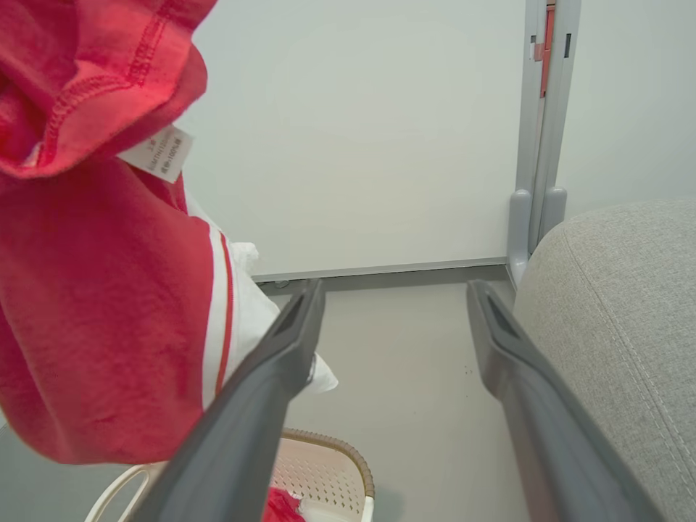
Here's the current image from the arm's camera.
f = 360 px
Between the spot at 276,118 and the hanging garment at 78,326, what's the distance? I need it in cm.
around 59.0 cm
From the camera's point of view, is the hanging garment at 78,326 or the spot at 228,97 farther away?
the spot at 228,97
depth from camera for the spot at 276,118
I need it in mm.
around 665 mm
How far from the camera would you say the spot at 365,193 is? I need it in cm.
around 72.1 cm
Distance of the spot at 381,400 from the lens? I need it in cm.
around 61.6 cm
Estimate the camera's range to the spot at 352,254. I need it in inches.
around 31.8 in
